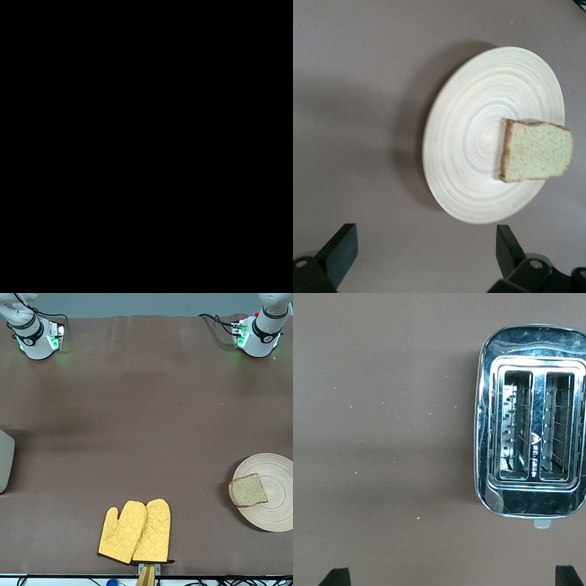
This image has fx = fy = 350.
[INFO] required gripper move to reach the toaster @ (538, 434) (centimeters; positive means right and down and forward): (9, -4, 28)
